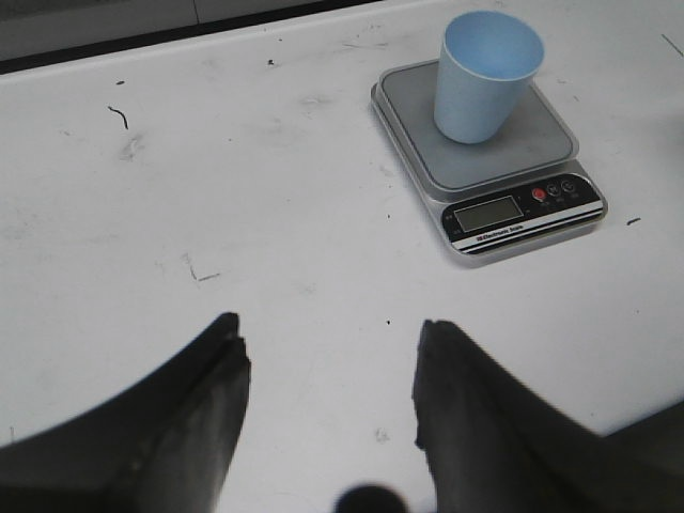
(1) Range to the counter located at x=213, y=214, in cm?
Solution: 44.0 cm.
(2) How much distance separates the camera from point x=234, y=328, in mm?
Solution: 110 mm.
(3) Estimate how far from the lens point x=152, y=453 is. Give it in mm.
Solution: 68 mm.
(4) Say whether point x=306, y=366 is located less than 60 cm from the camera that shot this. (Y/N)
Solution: Y.
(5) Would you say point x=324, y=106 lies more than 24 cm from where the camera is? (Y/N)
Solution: Y.
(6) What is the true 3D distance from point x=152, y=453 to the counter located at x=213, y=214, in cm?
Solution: 38.4 cm.
